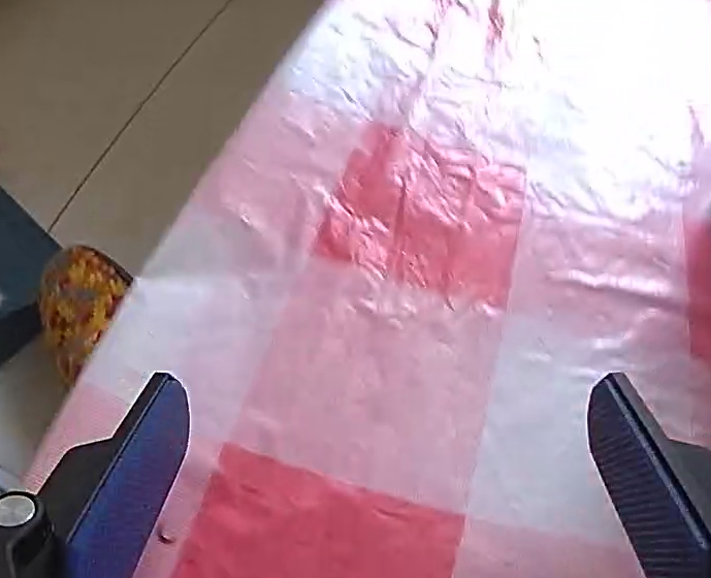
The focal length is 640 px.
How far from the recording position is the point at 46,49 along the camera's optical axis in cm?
93.1

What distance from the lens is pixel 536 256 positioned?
17.7 centimetres

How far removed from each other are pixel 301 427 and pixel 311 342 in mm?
23

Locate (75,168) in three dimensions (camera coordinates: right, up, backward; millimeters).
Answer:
(-378, 153, -786)

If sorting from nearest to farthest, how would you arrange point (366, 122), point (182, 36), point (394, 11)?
point (366, 122) → point (394, 11) → point (182, 36)

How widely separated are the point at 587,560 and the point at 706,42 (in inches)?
9.83

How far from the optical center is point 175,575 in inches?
4.69

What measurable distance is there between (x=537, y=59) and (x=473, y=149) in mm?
65

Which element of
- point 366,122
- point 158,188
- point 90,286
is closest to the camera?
point 366,122

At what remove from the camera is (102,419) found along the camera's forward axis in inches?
5.31

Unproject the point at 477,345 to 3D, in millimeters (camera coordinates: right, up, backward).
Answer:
(31, -15, -159)

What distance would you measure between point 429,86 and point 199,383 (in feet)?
0.432

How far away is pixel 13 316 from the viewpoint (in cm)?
60.3

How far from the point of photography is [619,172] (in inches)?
7.85

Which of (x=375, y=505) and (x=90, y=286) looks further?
(x=90, y=286)

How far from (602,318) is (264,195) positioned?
10.1 centimetres

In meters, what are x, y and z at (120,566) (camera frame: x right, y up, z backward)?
(-0.035, -0.042, -0.085)

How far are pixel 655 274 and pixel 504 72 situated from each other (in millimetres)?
97

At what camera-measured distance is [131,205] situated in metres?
0.755

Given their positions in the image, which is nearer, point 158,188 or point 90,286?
point 90,286

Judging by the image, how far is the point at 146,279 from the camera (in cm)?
15.9

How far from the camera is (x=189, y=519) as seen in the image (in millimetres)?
126
